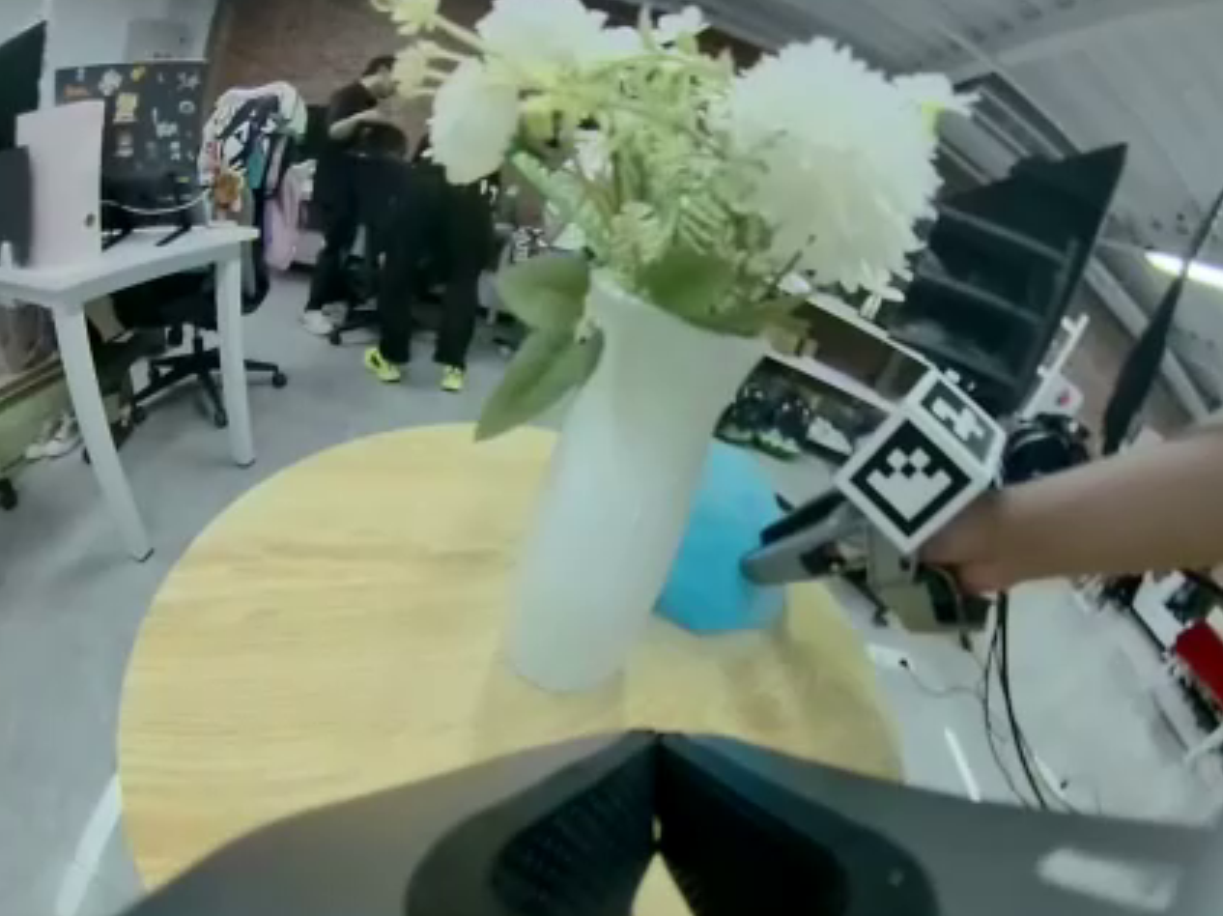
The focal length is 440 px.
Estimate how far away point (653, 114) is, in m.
0.089
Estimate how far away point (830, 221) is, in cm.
9.2
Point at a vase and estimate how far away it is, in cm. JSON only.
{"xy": [601, 494], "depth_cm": 19.4}
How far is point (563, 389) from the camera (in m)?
0.148
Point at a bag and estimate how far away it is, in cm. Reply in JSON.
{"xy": [717, 581], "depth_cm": 34.1}
